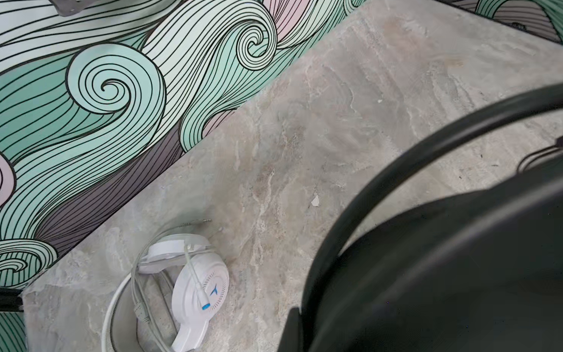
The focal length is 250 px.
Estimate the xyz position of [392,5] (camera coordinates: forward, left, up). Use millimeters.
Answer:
(644, -295, 420)

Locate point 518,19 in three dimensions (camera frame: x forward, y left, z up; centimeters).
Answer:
(54.4, -55.8, 34.5)

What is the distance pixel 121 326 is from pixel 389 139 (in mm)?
562

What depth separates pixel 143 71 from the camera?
506mm

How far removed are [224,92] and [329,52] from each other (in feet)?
0.907

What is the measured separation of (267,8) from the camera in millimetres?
564

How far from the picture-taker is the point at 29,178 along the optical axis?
0.502 meters

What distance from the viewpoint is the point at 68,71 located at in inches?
17.48

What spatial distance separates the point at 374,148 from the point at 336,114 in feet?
0.384

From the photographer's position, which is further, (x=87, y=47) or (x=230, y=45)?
(x=230, y=45)

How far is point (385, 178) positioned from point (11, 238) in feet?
2.399

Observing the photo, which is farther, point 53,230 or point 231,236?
point 53,230

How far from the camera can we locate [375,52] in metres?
0.591

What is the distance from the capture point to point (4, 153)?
46.1 cm

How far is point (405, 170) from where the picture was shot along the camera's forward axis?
0.214ft

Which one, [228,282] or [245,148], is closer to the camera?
[228,282]

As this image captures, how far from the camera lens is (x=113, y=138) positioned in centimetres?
54.5
